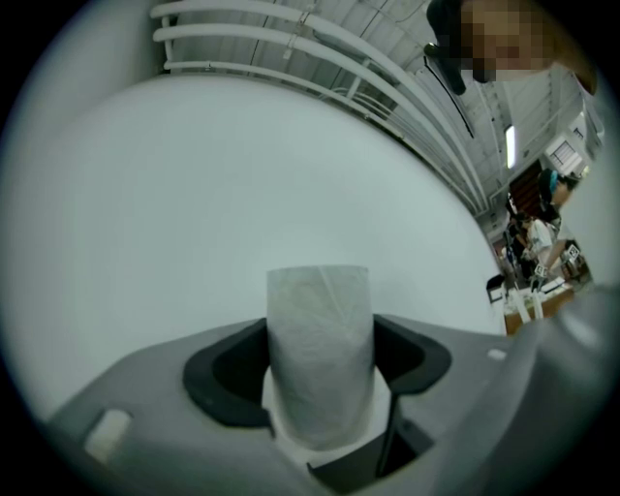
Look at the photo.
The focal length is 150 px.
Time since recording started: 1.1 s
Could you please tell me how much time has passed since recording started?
1.1 s
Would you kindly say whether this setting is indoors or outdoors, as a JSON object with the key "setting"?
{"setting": "indoors"}
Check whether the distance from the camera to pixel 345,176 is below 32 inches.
Yes
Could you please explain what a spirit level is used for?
A spirit level is used to check whether a surface is perfectly horizontal or vertical.
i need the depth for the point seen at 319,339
The distance from the camera to the point seen at 319,339 comes out to 3.1 inches.
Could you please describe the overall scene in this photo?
A wide-angle view shows a gripper with black jaws holding a whitish, papery-looking object in front of a large, smooth, pale surface. White rails or pipes run along the top beneath a ceiling, and a person with a blurred face is partly visible at the upper right. Other people and some clutter can be seen in the background on the right.
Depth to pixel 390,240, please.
In camera coordinates, pixel 390,240 has a depth of 13.5 inches.
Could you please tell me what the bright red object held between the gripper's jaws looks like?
It's whitish, not red, and looks papery.
